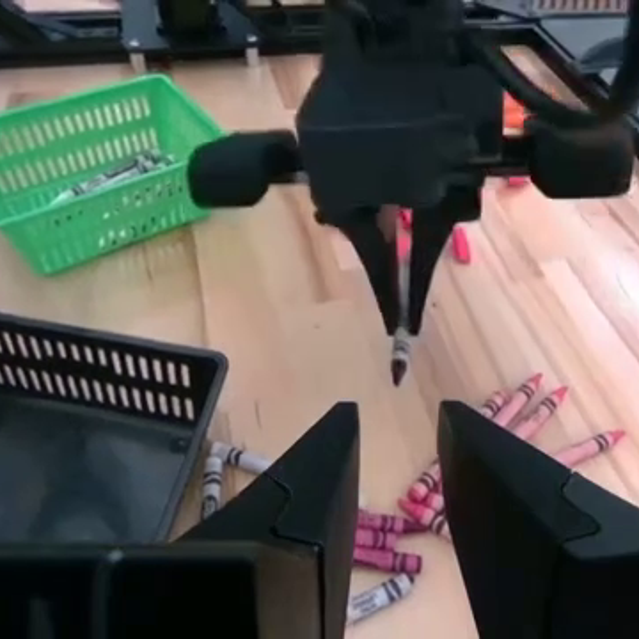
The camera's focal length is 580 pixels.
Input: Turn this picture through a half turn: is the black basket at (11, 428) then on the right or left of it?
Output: Right
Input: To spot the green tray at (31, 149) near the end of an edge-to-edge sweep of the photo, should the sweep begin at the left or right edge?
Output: Right
